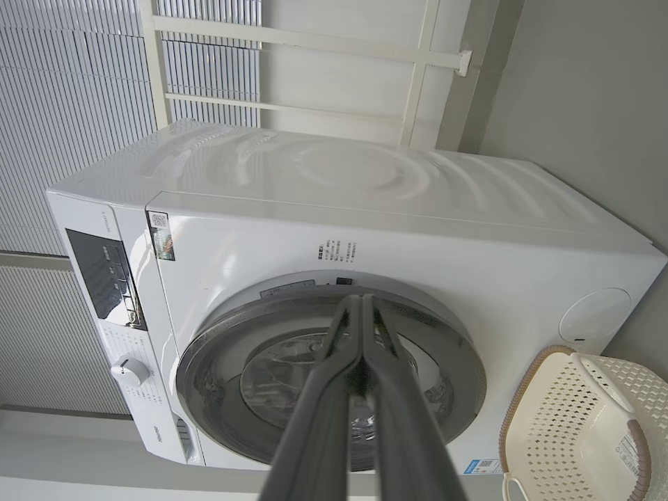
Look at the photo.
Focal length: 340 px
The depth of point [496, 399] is 22.6 in.
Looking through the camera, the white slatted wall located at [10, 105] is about 54.9 in away.
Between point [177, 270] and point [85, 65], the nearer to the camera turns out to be point [177, 270].
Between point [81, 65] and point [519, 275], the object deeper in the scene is point [81, 65].
